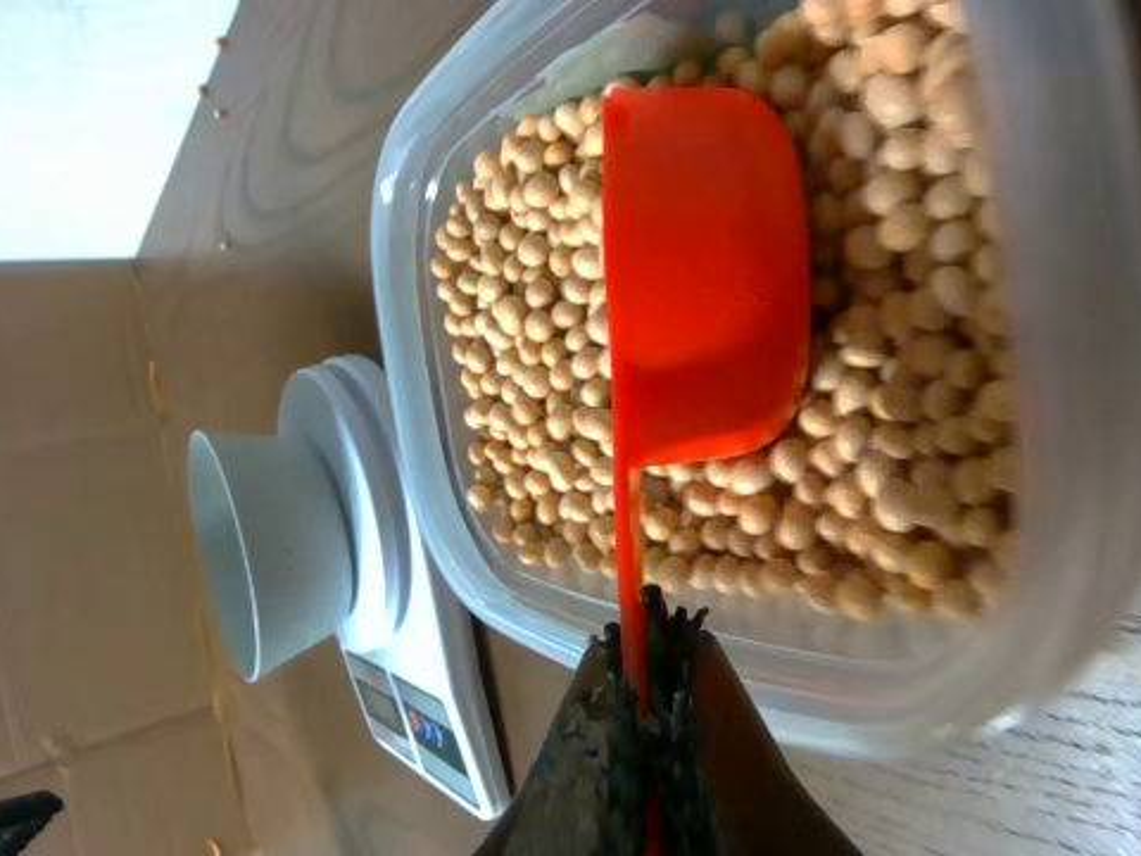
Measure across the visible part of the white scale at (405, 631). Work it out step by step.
Real size ≈ 21.7 cm
Edge pixels: (316, 367), (461, 804)
Size in pixels = √((461 - 316)² + (804 - 367)²) = 460 px
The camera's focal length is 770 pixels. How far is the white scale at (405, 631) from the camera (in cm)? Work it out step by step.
Distance from the camera = focal length · real size / size in pixels = 770 · 21.7 / 460 = 36.3 cm
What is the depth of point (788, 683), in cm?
11.3
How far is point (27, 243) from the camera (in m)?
0.88
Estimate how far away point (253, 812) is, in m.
0.97
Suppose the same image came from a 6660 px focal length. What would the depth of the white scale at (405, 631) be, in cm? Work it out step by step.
Distance from the camera = focal length · real size / size in pixels = 6660 · 21.7 / 460 = 314.2 cm
